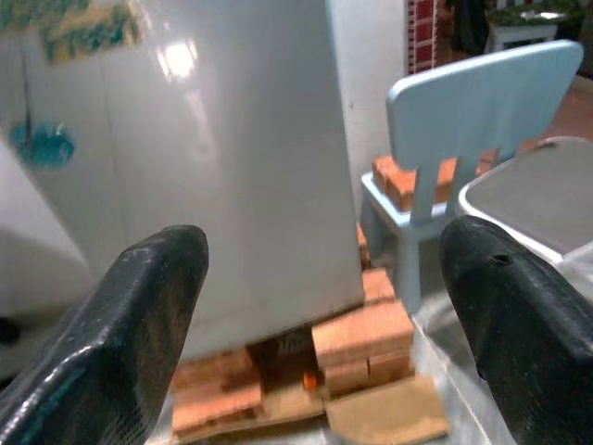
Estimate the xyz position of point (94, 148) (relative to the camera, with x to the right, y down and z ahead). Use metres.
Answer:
(-0.262, -0.095, 0.488)

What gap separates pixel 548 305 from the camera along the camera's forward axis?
0.063 meters

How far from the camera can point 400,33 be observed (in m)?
0.913

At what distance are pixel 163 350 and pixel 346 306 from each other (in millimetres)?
753

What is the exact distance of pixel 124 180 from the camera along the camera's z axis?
52.2 centimetres

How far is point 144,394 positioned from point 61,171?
0.518m

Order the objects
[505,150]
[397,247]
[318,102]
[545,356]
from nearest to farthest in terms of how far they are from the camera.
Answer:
[545,356] < [318,102] < [505,150] < [397,247]

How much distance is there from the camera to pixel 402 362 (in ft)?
2.655

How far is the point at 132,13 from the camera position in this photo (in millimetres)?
418

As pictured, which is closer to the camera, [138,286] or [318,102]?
[138,286]

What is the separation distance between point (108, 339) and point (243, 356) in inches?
34.05

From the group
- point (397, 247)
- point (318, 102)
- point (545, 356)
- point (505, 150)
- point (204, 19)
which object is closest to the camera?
point (545, 356)

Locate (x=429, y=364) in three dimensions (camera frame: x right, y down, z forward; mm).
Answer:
(306, 332, 882)

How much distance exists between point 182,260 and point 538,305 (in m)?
0.069

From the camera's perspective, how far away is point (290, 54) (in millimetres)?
493

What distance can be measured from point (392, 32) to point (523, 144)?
1.312 ft

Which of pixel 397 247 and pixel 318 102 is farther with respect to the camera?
pixel 397 247

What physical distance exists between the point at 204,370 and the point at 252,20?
72.5 cm

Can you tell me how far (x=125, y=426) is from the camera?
64 mm

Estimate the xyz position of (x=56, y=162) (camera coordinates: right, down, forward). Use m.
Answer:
(-0.310, -0.077, 0.484)

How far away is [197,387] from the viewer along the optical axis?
88.4cm

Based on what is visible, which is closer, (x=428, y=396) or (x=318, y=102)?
(x=318, y=102)

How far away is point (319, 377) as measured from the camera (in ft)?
2.944
